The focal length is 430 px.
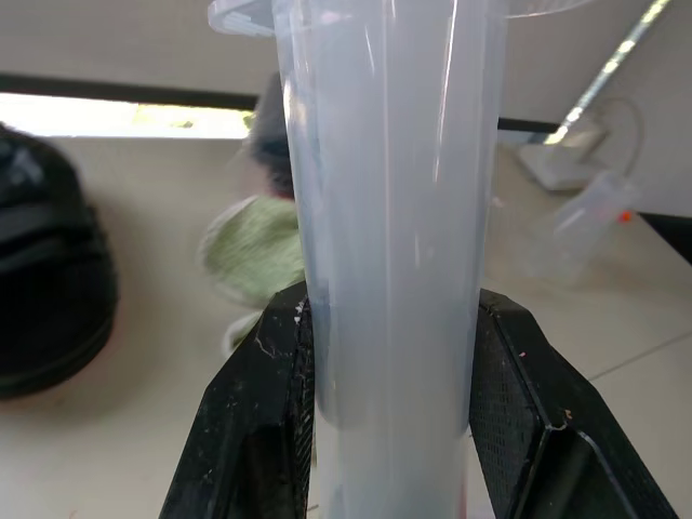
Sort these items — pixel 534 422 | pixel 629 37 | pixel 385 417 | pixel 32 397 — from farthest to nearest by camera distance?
pixel 629 37, pixel 32 397, pixel 385 417, pixel 534 422

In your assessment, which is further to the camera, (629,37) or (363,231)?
(629,37)

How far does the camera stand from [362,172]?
69 millimetres

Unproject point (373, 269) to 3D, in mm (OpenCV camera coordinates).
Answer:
(5, 1, 73)

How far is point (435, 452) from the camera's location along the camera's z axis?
0.086 metres

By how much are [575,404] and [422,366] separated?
0.084ft

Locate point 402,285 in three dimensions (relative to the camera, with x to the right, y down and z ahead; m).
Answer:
(0.010, 0.004, 0.073)

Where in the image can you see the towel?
[255,254]

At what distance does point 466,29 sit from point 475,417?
68mm

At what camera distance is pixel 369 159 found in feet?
0.224

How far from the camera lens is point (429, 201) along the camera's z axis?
0.070 metres

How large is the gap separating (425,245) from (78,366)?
1.061 feet

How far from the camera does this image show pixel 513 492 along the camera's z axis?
65 millimetres

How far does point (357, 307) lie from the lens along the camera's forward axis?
0.076 m

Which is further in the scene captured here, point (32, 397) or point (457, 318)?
point (32, 397)

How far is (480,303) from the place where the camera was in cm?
8.0

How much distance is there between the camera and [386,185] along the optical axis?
0.069m

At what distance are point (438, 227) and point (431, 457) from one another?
0.157 ft

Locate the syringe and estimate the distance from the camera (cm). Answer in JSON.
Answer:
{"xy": [394, 237], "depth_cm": 7.1}
